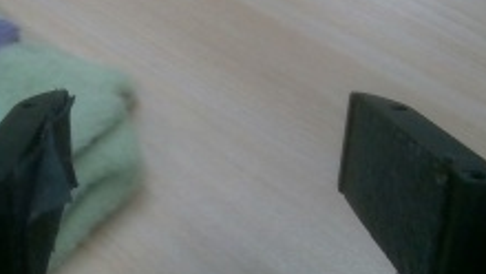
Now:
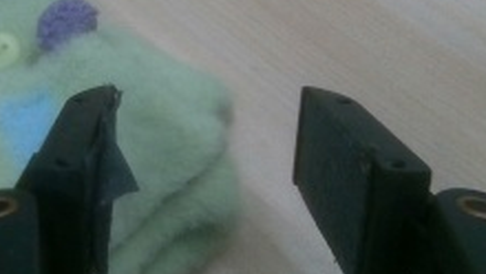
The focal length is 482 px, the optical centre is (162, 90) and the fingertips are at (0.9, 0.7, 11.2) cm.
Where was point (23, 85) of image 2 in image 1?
out of view
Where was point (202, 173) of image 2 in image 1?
[104, 133]
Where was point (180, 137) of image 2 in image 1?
[85, 109]
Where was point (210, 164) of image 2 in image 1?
[112, 127]
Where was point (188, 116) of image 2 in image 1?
[92, 94]
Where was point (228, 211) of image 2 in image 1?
[130, 163]
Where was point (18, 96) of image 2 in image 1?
out of view
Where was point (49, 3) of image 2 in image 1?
out of view
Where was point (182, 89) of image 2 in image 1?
[88, 78]
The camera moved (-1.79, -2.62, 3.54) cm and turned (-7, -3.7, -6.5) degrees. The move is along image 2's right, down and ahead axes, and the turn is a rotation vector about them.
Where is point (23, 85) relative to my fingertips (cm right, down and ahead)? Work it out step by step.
In image 1: out of view, so can't triangulate
Depth ~ 13.2 cm
Right of the camera = (x - centre x) * depth / focal length = (23 - 162) * 13.2 / 482 = -3.8 cm
Down from the camera = (y - centre y) * depth / focal length = (85 - 90) * 13.2 / 482 = -0.1 cm
Offset = (right, down, depth) - fingertips = (-3.8, -0.1, 13.2) - (0.9, 0.7, 11.2) = (-4.7, -0.8, 2.0) cm
Between the fingers? no
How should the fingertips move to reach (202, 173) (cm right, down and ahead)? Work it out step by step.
In image 1: (104, 133)
Lens distortion: small
With the camera's turn undone = (104, 133) rotated by (7, 3.7, 6.5) degrees = (134, 69)
Disparity in y = 69 - 173 = -104 px
Pixels from centre = 69 - 90 = -21 px
Depth = (focal length * move down - pixels from centre * move ahead) / disparity = (482 * (-2.62) - (-21) * 3.54) / (-104) = (-1262.84 - (-74.34)) / (-104) = -1188.5 / (-104) = 11.4 cm
Right of the camera = (x - centre x) * depth / focal length = (202 - 162) * 11.4 / 482 = 0.9 cm
Down from the camera = (y - centre y) * depth / focal length = (173 - 90) * 11.4 / 482 = 2.0 cm
Offset = (right, down, depth) - fingertips = (0.9, 2.0, 11.4) - (0.9, 0.7, 11.2) = (0.0, 1.3, 0.2) cm
Between the fingers? maybe
